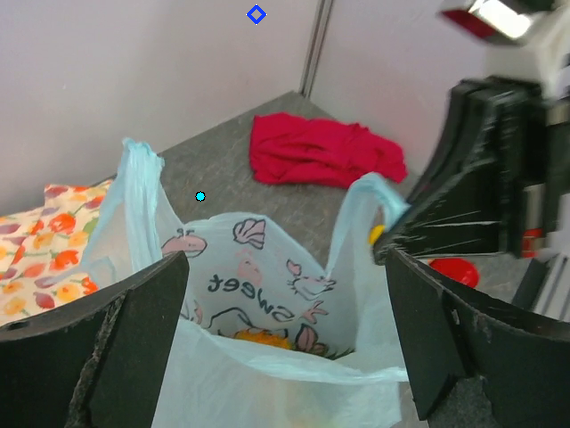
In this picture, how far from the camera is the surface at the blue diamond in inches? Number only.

27.2

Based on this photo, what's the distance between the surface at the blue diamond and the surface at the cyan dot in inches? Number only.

15.0

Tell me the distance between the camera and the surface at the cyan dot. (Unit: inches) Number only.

26.4

